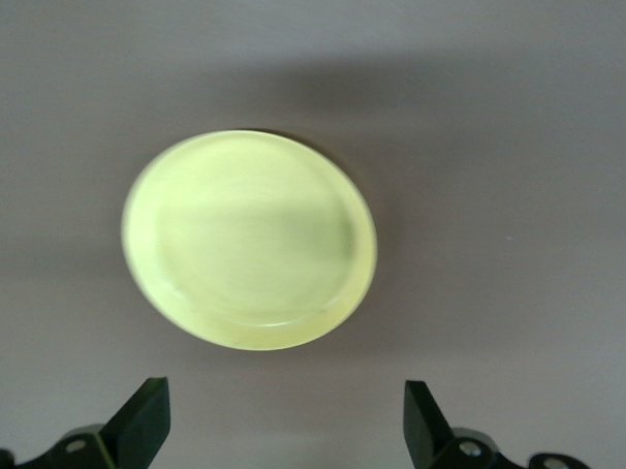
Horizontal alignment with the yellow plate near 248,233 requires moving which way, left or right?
Left
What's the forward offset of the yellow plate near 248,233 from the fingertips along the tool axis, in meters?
Roughly 0.15 meters
